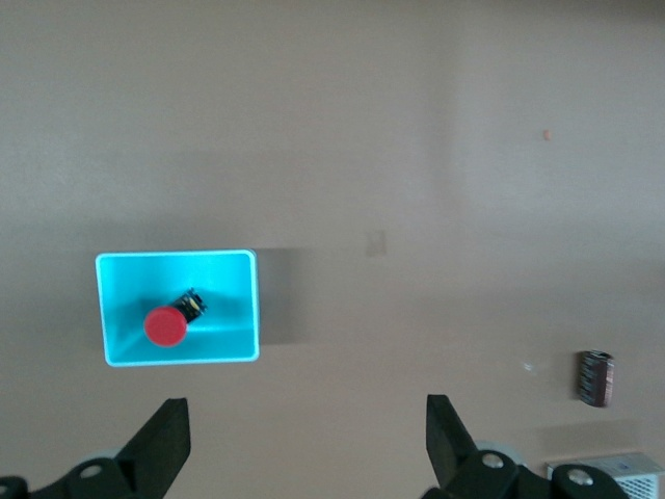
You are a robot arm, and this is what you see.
Find: distance between gripper tips and the cyan box near column 235, row 300. (in cm) Answer in JSON. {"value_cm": 30.5}
Measure the sideways offset of the red button near column 166, row 323 from the jaws. (in cm) Answer in JSON. Use signs: + is left. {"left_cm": 14.6}
How far to go forward till I'm level with the red button near column 166, row 323? (in cm) Answer in JSON. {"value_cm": 20.4}
